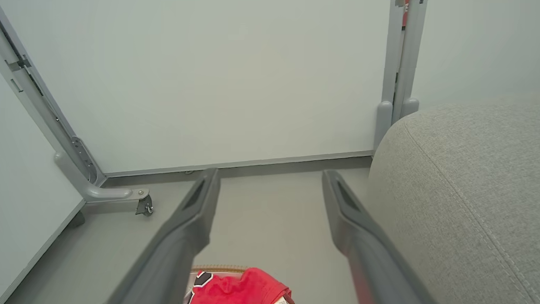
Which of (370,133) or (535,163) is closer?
(535,163)

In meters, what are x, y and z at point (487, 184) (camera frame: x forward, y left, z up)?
(0.282, -0.237, -0.036)

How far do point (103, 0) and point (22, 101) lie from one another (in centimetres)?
33.3

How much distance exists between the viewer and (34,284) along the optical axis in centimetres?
64.9

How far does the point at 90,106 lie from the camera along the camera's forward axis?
2.470 feet

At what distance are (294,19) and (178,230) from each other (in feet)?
2.08

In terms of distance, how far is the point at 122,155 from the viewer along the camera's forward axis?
0.85m

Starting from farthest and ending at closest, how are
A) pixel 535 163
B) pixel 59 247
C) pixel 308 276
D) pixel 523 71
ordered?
pixel 59 247 → pixel 523 71 → pixel 308 276 → pixel 535 163

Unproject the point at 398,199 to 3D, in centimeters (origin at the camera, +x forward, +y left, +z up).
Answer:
(38.0, -18.8, -7.0)

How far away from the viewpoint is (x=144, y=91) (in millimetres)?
719

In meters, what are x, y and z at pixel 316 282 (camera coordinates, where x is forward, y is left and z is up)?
(0.560, -0.101, -0.286)

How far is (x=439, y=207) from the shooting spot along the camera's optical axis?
306 millimetres

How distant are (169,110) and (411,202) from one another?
659mm

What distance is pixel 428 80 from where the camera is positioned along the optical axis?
26.50 inches

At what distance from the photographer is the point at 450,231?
28.2 centimetres

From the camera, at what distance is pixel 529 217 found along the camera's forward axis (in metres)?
0.24

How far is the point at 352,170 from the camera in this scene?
83.8 cm

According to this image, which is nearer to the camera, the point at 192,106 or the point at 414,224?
the point at 414,224

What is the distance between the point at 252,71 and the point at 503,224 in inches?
22.94

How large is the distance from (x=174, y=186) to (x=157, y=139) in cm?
19.2

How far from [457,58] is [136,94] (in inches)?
33.59

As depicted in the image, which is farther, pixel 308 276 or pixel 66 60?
pixel 66 60

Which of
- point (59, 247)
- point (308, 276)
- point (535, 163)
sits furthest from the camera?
point (59, 247)
